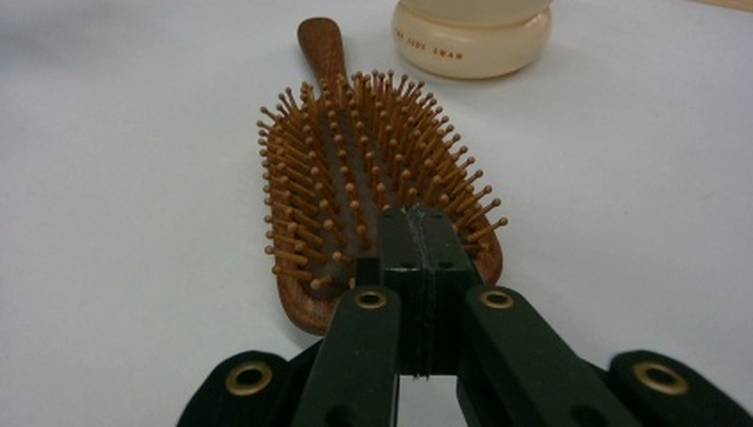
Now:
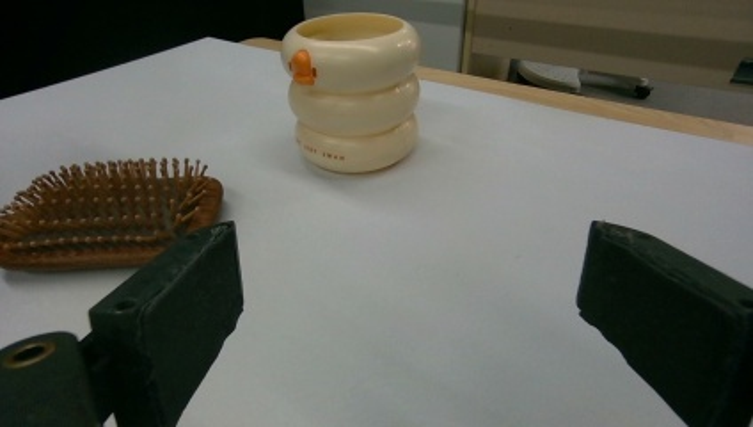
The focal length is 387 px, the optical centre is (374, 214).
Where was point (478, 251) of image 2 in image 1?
[651, 188]
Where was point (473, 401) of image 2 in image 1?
hidden
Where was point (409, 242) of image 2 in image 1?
[554, 170]
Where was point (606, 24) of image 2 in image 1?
out of view
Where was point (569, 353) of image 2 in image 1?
out of view
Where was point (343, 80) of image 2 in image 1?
out of view
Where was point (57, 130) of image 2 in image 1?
[106, 17]
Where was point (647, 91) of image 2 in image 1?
out of view
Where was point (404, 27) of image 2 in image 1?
out of view
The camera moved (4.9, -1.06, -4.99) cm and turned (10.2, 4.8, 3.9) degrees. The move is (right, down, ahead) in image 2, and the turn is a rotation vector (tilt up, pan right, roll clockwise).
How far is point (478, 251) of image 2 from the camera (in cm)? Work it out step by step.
In image 1: (651, 188)
Lens distortion: small
Corrected for the turn = (651, 188) rotated by (-10.2, -4.8, -3.9) degrees = (605, 240)
Parallax in x = 605 - 478 = 127 px
Pixels from centre = 605 - 374 = 231 px
Depth = (focal length * move right - pixels from centre * move ahead) / parallax = (387 * 4.9 - 231 * (-4.99)) / 127 = (1896.3 - (-1152.69)) / 127 = 3048.99 / 127 = 24.0 cm
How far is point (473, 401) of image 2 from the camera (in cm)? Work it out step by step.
In image 1: hidden, so can't triangulate
Depth by eye: about 16.8 cm
